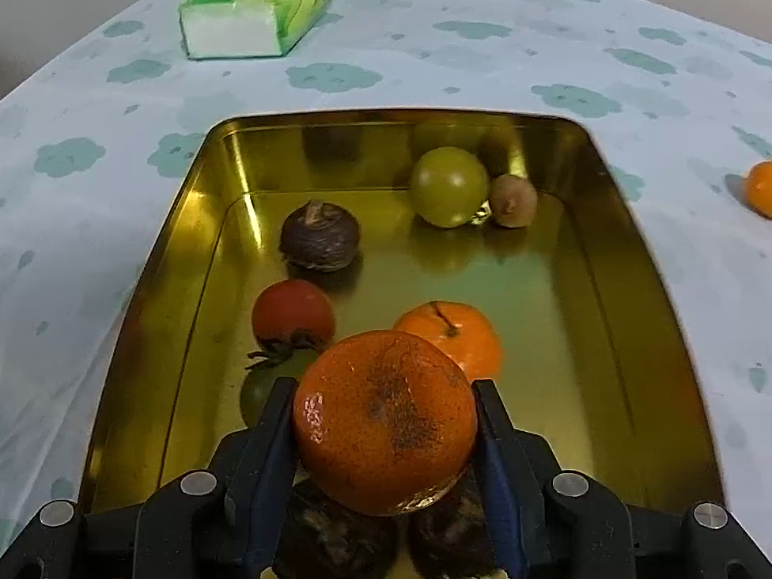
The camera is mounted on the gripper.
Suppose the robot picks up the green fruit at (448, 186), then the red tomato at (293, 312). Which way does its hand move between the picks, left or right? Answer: Left
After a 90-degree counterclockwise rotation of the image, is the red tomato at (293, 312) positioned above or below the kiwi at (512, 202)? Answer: Below
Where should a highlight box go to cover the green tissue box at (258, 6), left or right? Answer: Left
